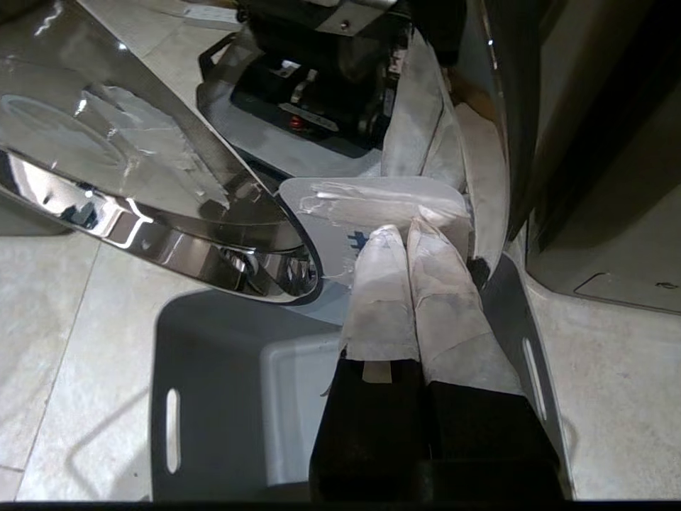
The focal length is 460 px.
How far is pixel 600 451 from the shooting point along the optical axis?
0.638 m

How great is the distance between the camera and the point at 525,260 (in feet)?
2.247

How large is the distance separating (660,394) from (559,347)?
15.5cm

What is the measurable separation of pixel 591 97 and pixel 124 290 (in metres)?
0.768

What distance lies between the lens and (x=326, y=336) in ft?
2.402

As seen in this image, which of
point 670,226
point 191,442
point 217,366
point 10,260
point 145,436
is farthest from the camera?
point 10,260

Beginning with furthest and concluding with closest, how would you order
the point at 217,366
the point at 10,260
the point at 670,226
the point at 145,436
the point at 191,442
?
the point at 10,260
the point at 145,436
the point at 217,366
the point at 191,442
the point at 670,226

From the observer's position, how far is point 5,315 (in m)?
0.847

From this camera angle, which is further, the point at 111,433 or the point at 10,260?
the point at 10,260

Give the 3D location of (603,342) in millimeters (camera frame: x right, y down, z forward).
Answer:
(402, 133, 682)

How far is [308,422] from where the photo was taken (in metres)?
0.707

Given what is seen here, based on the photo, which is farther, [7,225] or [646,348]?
[7,225]

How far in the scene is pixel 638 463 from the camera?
627mm

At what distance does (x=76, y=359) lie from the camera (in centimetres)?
80.0

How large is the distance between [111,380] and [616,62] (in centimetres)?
81.2

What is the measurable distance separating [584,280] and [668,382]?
0.219 meters

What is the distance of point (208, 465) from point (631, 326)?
2.063 feet

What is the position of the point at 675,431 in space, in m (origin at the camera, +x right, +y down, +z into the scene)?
(0.482, 0.254, 0.631)

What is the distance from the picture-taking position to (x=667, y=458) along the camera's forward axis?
62.4 centimetres

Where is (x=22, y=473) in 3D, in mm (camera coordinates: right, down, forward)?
(-502, 344, 754)

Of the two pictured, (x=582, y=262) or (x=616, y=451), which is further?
(x=616, y=451)

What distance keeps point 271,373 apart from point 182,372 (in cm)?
23.8

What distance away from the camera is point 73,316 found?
0.826 meters
